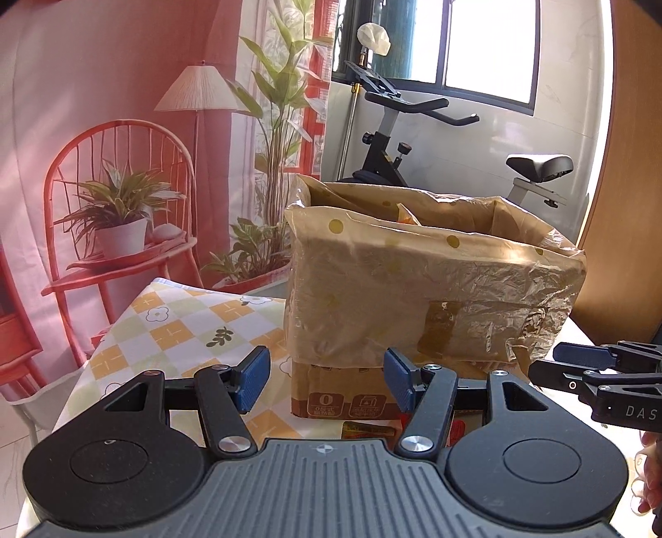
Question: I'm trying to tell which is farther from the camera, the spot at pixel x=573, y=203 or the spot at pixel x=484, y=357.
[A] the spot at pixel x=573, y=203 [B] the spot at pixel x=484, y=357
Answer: A

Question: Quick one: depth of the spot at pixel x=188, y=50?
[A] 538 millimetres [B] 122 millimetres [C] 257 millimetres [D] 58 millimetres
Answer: A

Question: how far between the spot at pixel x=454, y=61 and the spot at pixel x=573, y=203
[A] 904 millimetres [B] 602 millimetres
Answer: A

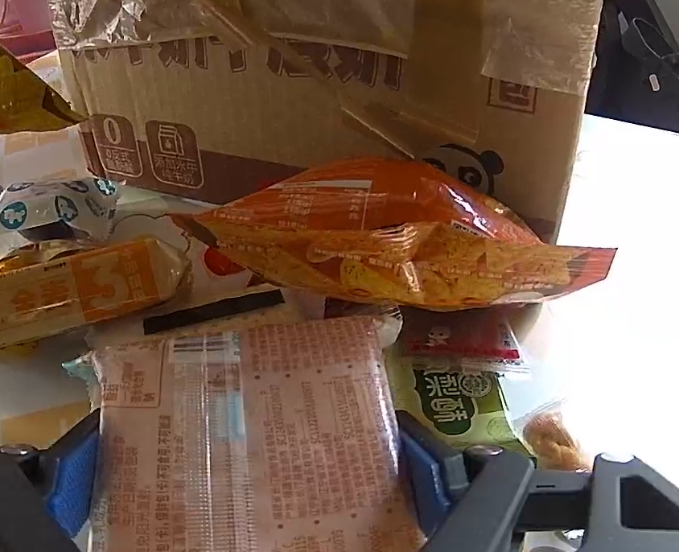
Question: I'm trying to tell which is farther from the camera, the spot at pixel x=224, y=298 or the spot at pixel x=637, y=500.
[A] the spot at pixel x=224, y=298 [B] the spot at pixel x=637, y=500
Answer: A

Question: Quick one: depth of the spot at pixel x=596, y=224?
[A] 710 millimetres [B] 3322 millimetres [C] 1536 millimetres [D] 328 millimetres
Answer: D

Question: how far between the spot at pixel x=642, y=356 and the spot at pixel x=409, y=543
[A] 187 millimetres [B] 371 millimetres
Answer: A

